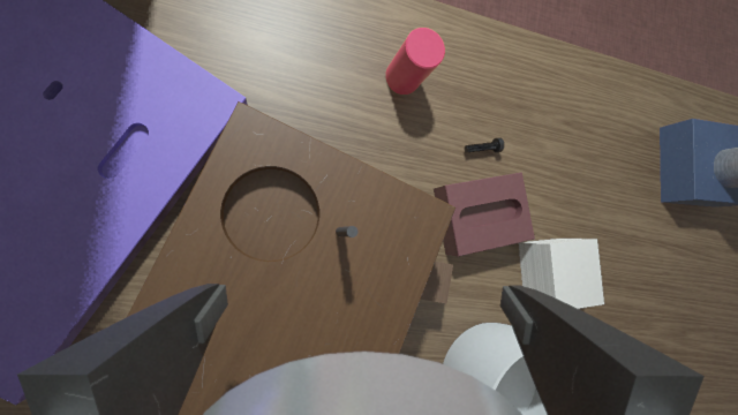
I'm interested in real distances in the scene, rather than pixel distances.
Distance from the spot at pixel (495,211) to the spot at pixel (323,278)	6.0 inches
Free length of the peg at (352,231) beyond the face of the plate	1.2 inches
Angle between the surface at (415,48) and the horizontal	0°
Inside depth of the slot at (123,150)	0.2 inches
